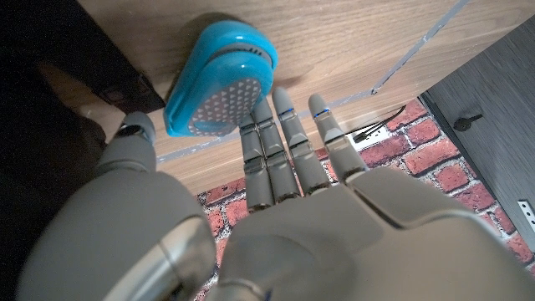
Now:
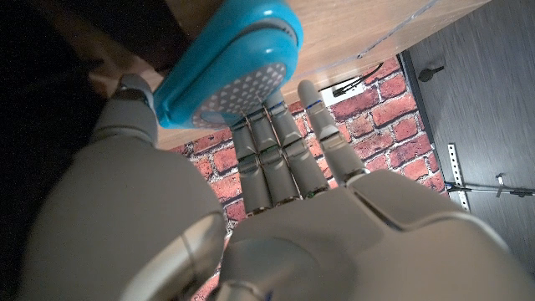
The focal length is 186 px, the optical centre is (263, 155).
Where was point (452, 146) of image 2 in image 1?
[525, 204]
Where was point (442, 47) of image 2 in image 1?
[473, 96]
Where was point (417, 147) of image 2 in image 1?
[474, 199]
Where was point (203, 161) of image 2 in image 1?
[215, 213]
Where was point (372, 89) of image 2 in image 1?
[399, 135]
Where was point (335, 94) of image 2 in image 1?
[356, 140]
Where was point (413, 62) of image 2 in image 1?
[442, 111]
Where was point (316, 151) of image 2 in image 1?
hidden
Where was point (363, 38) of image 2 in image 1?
[371, 64]
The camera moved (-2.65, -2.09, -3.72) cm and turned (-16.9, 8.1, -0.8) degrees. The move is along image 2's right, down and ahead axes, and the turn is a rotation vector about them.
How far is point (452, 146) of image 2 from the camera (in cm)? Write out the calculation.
In image 1: (525, 204)
Lens distortion: small
Without the rotation = (525, 204) rotated by (16.9, -8.1, 0.8) degrees = (453, 148)
Disparity in y = 148 − 146 = 2 px, too small to triangulate
Estimated depth ≈ 142.4 cm
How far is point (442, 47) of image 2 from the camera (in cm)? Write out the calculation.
In image 1: (473, 96)
Lens distortion: small, but non-square pixels can throw off triangulation
Estimated depth ≈ 128.5 cm
